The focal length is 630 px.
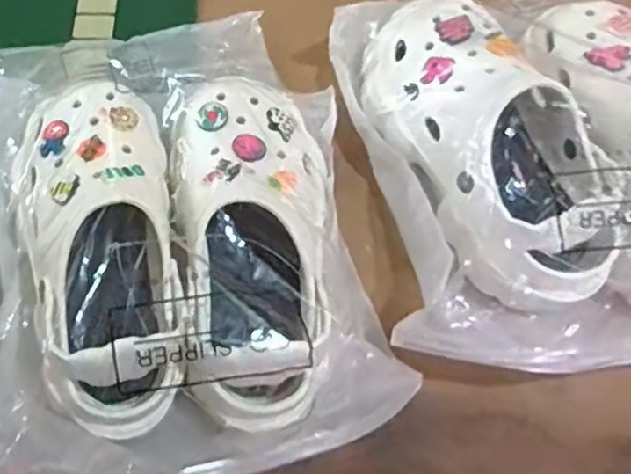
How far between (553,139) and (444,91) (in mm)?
87

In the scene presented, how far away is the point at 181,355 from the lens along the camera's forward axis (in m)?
0.372

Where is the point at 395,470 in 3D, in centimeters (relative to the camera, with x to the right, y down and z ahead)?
(5.0, 16.2, 48.4)

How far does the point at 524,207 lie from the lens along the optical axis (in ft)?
1.436

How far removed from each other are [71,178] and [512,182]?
0.951 ft

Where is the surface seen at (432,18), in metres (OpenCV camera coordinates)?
(0.090, -0.180, 0.528)

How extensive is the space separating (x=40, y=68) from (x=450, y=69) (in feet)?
1.107

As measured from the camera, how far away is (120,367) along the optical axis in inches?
14.44

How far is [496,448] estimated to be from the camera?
49.3cm

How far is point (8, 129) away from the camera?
0.440 metres

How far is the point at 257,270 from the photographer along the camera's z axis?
1.324 feet

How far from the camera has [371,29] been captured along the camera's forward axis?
0.542 metres

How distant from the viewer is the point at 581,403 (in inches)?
19.86

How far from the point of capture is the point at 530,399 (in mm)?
504

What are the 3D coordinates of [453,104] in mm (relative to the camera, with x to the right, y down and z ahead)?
(97, -102, 496)

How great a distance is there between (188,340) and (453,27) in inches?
12.89

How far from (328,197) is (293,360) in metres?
0.139

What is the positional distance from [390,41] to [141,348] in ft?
1.084
